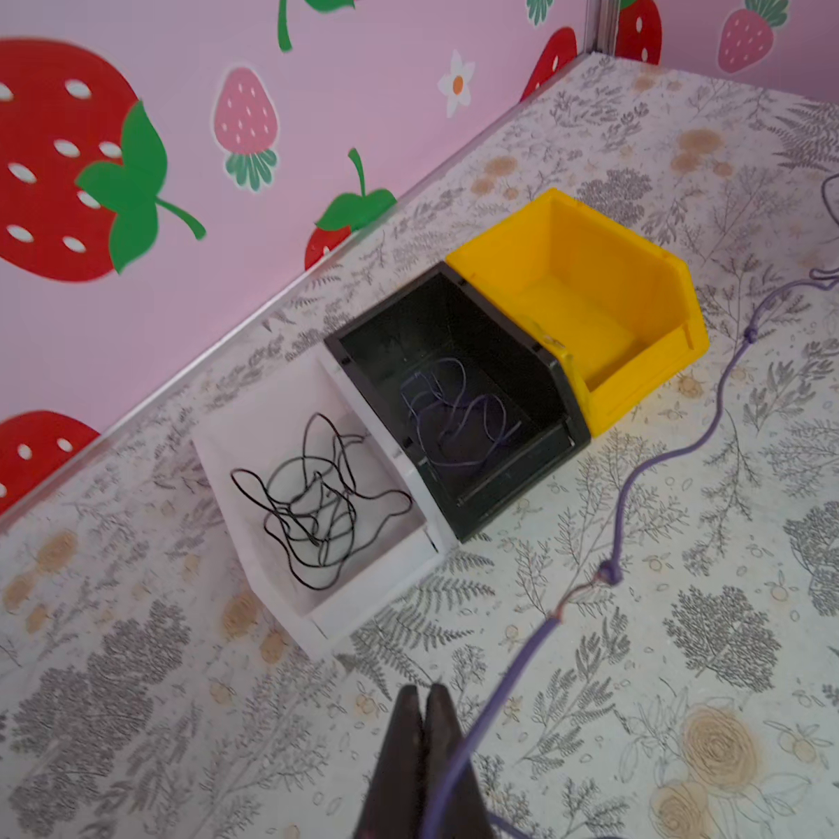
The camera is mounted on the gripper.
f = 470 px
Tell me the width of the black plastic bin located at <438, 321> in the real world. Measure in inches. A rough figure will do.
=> Something like 5in.
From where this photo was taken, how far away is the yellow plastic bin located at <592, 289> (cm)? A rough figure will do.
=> I'd say 43cm.
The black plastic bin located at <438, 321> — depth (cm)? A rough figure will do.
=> Maybe 42cm.
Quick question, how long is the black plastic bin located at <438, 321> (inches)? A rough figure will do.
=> Estimated 7in.
